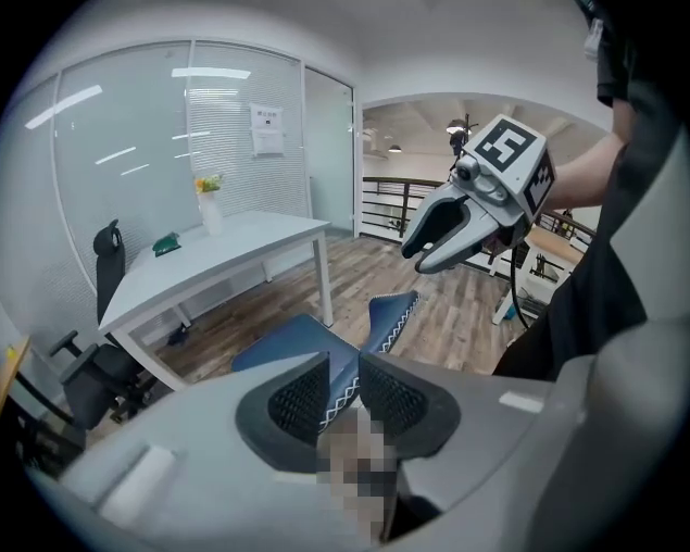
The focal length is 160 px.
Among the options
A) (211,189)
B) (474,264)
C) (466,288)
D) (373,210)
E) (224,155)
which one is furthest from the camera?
(373,210)

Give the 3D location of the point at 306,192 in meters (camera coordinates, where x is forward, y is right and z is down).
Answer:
(1.771, -0.447, -0.984)

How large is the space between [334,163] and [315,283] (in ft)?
5.43

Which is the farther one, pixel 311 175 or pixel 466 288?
pixel 311 175

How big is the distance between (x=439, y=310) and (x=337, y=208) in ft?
6.37

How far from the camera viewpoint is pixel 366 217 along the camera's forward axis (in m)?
2.85

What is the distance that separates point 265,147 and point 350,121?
4.849 feet

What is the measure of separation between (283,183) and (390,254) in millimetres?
1603

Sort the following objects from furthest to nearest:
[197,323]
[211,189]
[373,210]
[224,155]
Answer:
[373,210], [197,323], [224,155], [211,189]

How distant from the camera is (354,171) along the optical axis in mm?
2270

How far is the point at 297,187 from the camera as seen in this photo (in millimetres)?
1643

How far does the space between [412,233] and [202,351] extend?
59.63 inches

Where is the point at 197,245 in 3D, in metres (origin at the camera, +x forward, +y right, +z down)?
(0.644, -0.744, -0.154)

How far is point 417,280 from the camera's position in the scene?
1663 millimetres

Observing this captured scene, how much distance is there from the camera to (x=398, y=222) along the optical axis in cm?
254.6

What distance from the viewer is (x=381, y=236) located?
2.62 m

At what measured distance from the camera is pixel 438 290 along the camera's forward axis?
1.51 metres

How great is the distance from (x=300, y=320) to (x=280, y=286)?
102.4 cm

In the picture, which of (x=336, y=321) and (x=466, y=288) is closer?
(x=336, y=321)

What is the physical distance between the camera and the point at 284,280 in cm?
171.9

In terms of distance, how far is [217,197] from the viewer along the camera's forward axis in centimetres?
107.9

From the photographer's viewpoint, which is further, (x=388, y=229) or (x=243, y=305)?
(x=388, y=229)

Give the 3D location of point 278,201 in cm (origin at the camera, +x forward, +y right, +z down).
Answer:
(155.0, -69.5, -78.4)
